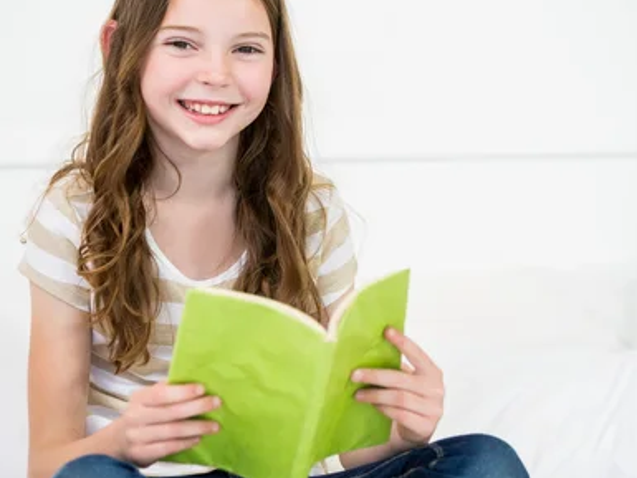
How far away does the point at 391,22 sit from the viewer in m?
2.16

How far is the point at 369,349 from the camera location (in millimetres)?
1117

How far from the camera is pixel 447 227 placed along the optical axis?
2.13m

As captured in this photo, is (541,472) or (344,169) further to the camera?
(344,169)

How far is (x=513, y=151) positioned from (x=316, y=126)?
1.25ft

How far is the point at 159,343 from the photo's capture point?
1378 mm

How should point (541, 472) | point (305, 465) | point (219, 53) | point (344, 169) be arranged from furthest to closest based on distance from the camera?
point (344, 169), point (541, 472), point (219, 53), point (305, 465)

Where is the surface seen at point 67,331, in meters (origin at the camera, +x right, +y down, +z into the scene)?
(-0.30, 0.11, 1.32)

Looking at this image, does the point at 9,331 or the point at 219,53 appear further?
the point at 9,331

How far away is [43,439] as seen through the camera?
4.13ft

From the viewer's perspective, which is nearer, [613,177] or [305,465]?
[305,465]

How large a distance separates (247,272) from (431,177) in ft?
2.52

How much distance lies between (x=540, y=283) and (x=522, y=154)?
0.82 feet

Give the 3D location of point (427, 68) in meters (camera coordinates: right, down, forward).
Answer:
(0.21, -0.33, 2.16)

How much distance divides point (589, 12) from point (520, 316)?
0.63m

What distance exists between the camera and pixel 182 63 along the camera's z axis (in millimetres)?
1327

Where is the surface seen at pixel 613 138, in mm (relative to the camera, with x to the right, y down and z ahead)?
(568, -195, 2119)

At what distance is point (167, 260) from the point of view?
1399 millimetres

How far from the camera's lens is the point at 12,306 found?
1.99m

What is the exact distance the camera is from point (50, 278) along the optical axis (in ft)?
4.34

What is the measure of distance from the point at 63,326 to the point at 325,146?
875mm

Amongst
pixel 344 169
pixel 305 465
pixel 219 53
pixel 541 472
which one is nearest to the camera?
pixel 305 465

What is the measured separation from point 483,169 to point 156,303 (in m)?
0.95
